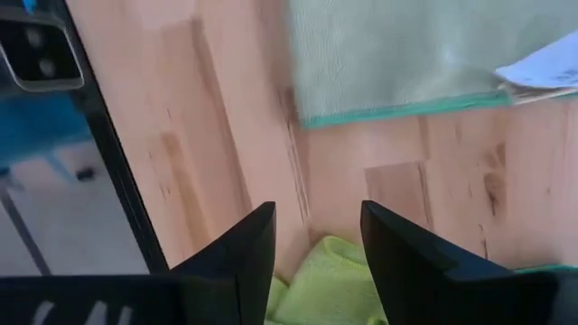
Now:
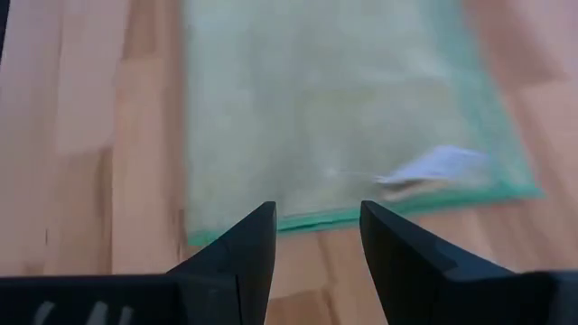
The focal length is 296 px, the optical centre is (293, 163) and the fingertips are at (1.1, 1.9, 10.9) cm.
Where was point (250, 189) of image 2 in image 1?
[360, 72]
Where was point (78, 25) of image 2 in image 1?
out of view
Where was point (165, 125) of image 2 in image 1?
out of view
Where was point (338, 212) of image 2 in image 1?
[444, 101]
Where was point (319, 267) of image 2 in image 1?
[416, 146]
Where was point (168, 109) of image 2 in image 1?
out of view
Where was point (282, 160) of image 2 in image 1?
[395, 41]
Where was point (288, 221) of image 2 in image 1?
[394, 110]
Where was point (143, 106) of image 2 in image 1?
out of view
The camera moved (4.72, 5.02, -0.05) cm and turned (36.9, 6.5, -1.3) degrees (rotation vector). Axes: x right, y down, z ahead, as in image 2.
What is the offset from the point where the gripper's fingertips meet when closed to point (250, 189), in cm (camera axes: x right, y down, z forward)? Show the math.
In image 1: (360, 72)
Lens distortion: small
Without the rotation = (360, 72) rotated by (-36.9, -6.5, 1.3) degrees = (325, 271)
Disparity in y = 271 - 189 = 82 px
Pixels from centre = 271 - 163 = 108 px
Depth = (focal length * move down - pixels from centre * move ahead) / disparity = (296 * 5.02 - 108 * (-0.05)) / 82 = (1485.92 - (-5.4)) / 82 = 1491.32 / 82 = 18.2 cm
Right of the camera = (x - centre x) * depth / focal length = (250 - 293) * 18.2 / 296 = -2.6 cm
Down from the camera = (y - centre y) * depth / focal length = (189 - 163) * 18.2 / 296 = 1.6 cm
From the fingertips = (right, down, depth) - fingertips = (-2.6, 1.6, 18.2) - (1.1, 1.9, 10.9) = (-3.7, -0.3, 7.3) cm
Between the fingers? no
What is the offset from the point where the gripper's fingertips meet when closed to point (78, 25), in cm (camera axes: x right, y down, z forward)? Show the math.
In image 1: out of view, so can't triangulate
Estimated depth ≈ 24.4 cm
Right of the camera ≈ -18.0 cm
Down from the camera ≈ -11.5 cm
From the fingertips = (right, down, depth) - fingertips = (-18.0, -11.5, 24.4) - (1.1, 1.9, 10.9) = (-19.1, -13.4, 13.5) cm
Between the fingers? no
